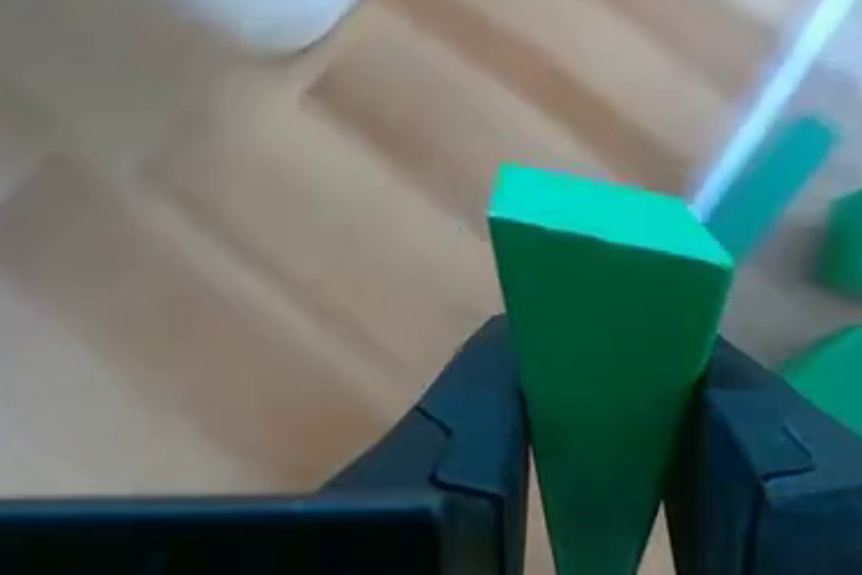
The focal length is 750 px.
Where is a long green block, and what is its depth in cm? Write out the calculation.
Pixel: (766, 187)
Edges: (747, 166), (792, 202)
Apparent size = sqrt((792 - 747)^2 + (202 - 166)^2) = 58 px
Real size ≈ 1.7 cm
Depth = focal length * real size / apparent size = 750 * 1.7 / 58 = 22.0 cm
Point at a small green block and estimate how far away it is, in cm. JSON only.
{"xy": [844, 373], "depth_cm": 20.5}
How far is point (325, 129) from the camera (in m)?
0.23
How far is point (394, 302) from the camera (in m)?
0.22
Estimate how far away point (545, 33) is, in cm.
24.7
